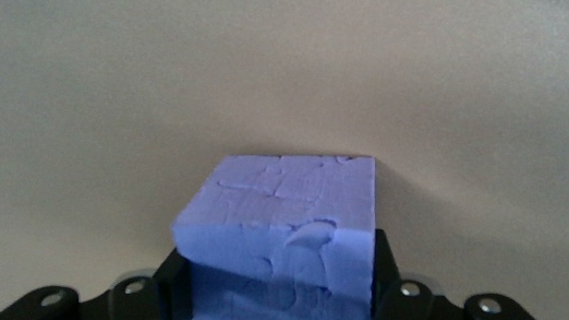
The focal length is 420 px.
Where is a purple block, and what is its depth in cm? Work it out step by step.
Pixel: (277, 230)
Edge pixels: (185, 257), (373, 257)
Span in the image = 373 − 185 = 188 px
Actual span ≈ 5.8 cm
Distance = focal length × actual span ÷ span in the image = 420 × 5.8 ÷ 188 = 13.0 cm
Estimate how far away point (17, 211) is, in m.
0.20
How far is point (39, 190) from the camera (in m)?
0.20
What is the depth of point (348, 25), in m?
0.16
